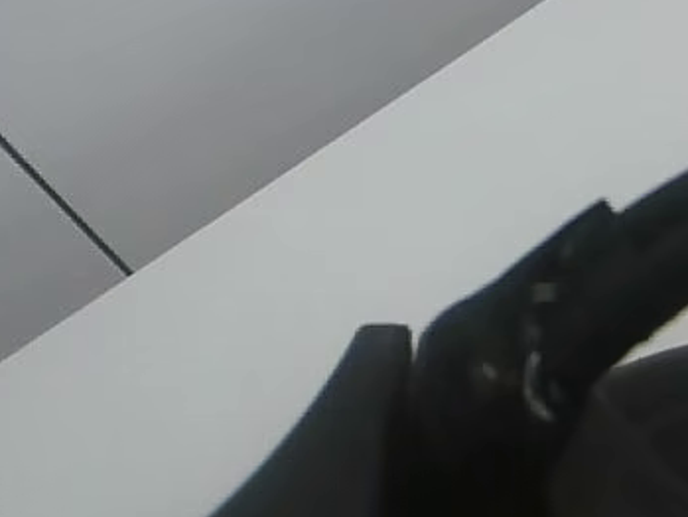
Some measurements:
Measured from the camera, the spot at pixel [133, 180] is forty-nine centimetres away.
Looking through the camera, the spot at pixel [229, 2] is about forty-six centimetres away.
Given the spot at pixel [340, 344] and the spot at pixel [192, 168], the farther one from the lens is the spot at pixel [192, 168].
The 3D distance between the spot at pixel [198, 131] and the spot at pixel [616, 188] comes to twenty-three centimetres.
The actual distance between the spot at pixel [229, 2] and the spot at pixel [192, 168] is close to nine centimetres.
